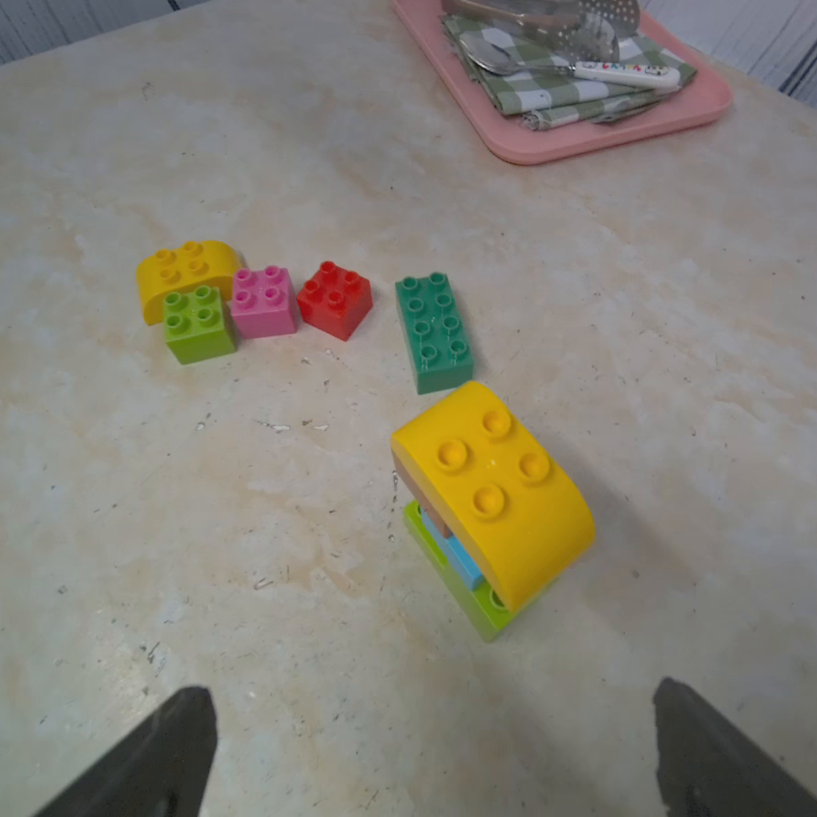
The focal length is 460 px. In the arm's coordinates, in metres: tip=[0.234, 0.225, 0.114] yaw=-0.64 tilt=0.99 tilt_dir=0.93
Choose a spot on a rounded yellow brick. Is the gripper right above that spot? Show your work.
Rounded yellow brick: pixel (491, 495)
Spot straight below the gripper: (437, 708)
Gap right in the image ≈ 0.014 m
Gap up in the image ≈ 0.045 m
Image right, in the arm's axes = (cos(yaw), sin(yaw)) = (cos(-0.64), sin(-0.64)) = (0.802, -0.597)
Image up, in the arm's axes = (-sin(yaw), cos(yaw)) = (0.597, 0.802)
Move = gap right × image right + gap up × image up = 0.014 × (0.802, -0.597) + 0.045 × (0.597, 0.802) = (0.038, 0.028) m
Target = tip + move = (0.234, 0.225) + (0.038, 0.028) = (0.272, 0.253) m
Length of the move = √(0.038² + 0.028²) = 0.047 m
Lined up (within 0.02 m)? 0.047 ≥ 0.02, so no
